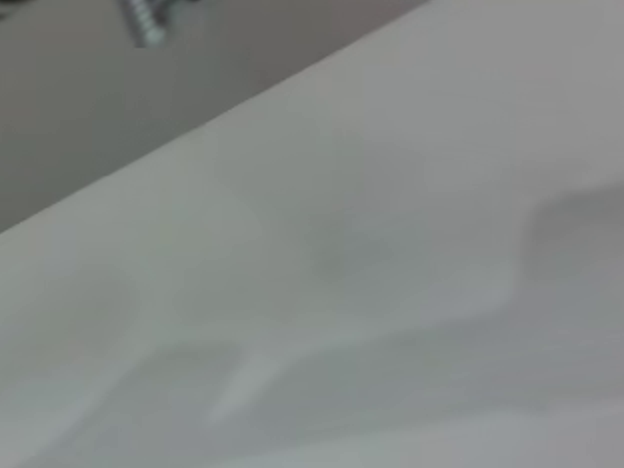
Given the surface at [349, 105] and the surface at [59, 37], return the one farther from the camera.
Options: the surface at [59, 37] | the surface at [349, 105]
the surface at [59, 37]
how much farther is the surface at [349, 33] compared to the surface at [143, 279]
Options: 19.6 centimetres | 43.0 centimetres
43.0 centimetres
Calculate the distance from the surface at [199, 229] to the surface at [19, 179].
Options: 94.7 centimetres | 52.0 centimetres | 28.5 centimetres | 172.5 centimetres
52.0 centimetres
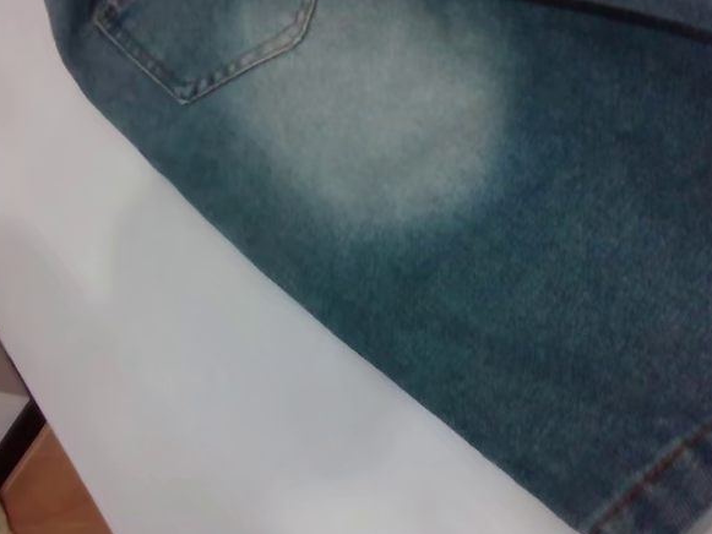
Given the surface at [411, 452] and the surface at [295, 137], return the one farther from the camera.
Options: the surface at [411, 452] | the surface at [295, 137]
the surface at [295, 137]
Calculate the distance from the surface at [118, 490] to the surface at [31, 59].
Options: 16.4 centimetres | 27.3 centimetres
27.3 centimetres
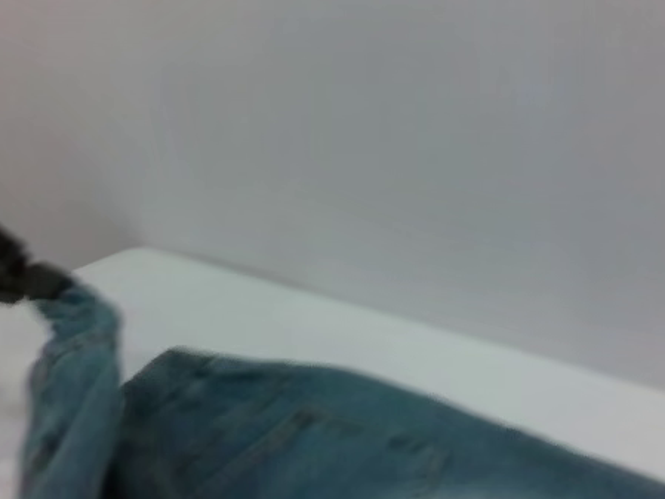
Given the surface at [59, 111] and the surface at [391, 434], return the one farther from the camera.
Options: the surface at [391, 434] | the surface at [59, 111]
the surface at [59, 111]
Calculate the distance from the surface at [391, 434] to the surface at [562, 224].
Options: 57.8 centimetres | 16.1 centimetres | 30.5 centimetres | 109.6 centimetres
16.1 centimetres
